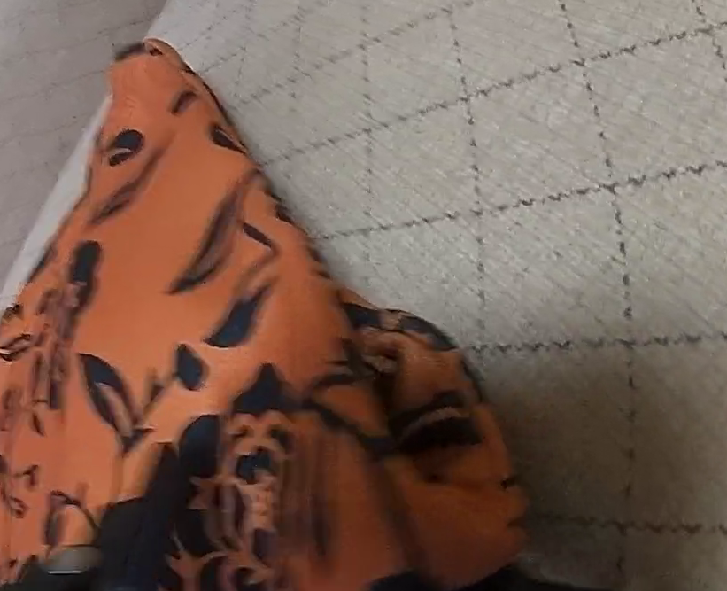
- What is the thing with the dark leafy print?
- a piece of patterned fabric
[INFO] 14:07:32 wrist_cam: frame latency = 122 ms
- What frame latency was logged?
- 122 ms
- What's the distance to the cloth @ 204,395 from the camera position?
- Approximately 122 mm.
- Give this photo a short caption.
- Orange printed fabric on a grid-patterned surface
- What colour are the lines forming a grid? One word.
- Gray
